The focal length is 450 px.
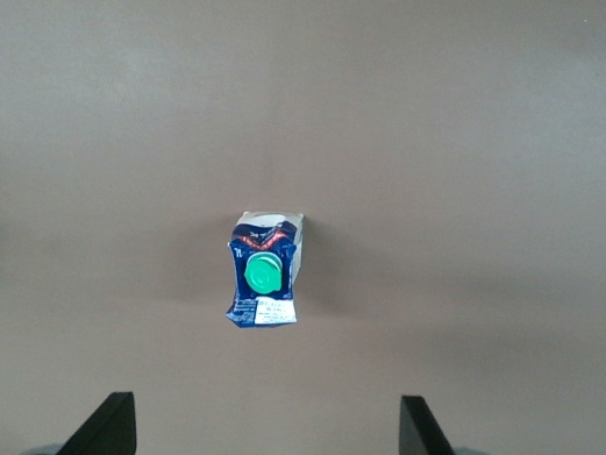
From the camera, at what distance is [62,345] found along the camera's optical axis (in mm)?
609

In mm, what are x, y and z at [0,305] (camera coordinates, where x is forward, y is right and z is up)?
(601, -410, -106)

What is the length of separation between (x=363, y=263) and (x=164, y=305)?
0.27m

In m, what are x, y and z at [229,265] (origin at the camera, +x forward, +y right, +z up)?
(0.583, -0.095, -0.050)

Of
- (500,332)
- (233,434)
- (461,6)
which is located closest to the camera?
(461,6)

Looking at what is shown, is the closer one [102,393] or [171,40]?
[171,40]

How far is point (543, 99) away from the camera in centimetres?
53.4

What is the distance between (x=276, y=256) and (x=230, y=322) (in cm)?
24.5

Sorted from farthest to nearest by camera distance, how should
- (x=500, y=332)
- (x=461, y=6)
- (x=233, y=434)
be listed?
(x=233, y=434), (x=500, y=332), (x=461, y=6)

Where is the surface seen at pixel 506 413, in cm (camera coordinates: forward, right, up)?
(60.9, 28.1, -25.7)

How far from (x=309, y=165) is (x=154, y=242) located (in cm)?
22.3

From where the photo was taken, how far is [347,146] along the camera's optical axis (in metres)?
0.55

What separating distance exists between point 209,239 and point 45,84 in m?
0.27

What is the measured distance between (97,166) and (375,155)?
1.138ft

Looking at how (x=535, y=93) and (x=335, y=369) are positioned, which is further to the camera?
(x=335, y=369)

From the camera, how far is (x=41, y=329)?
0.60 m

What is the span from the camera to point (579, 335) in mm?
585

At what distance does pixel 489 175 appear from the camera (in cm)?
55.3

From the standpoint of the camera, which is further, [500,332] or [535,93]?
[500,332]

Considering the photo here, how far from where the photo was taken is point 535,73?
0.53m

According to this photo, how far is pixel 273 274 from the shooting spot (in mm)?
376

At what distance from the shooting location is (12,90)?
55.2cm

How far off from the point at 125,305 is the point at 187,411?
0.570ft
